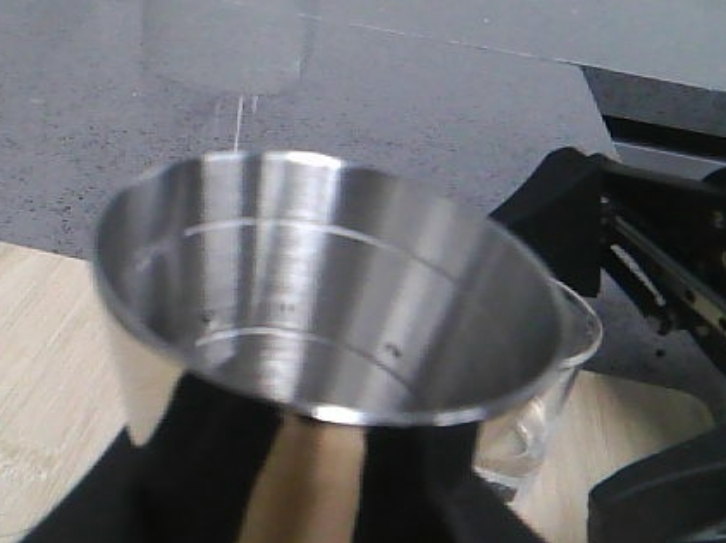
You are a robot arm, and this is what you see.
Operator: What do the fingertips have to move, sideways, up/down and forward/back, to reach the jigger? Reply in plain English.
Robot: Go 0.2 inches right, 0.8 inches up and 0.1 inches back.
